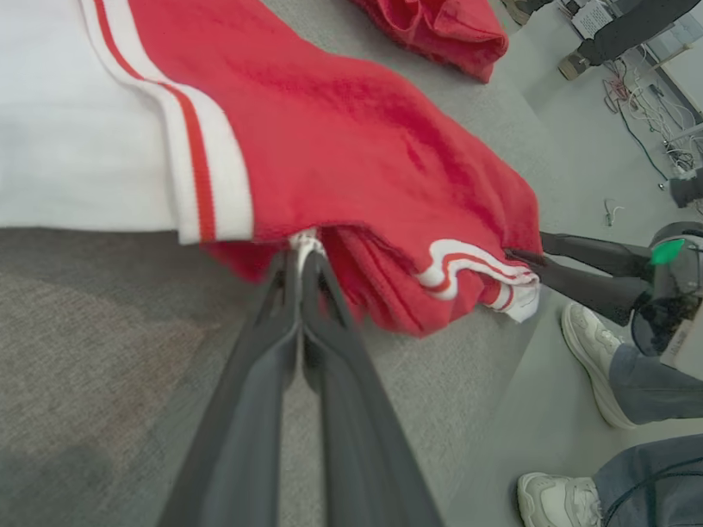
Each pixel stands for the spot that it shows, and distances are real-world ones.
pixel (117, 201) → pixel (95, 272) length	3.3 centimetres
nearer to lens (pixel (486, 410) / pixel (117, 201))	pixel (117, 201)
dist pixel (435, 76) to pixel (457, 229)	16.1 centimetres
